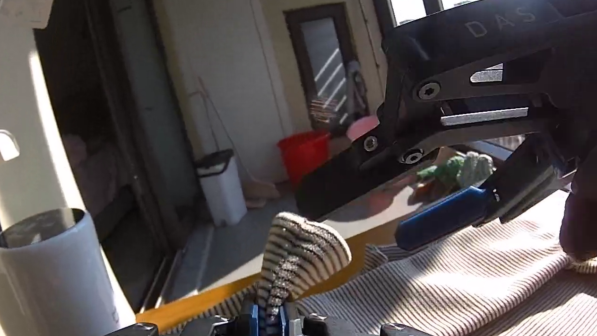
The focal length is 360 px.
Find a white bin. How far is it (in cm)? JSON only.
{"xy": [220, 187], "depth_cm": 198.1}
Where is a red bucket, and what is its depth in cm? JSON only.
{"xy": [305, 154], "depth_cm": 219.2}
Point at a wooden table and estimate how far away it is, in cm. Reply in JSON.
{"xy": [189, 305], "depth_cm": 41.5}
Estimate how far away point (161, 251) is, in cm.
170.9
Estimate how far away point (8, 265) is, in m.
0.272
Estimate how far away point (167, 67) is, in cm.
225.2
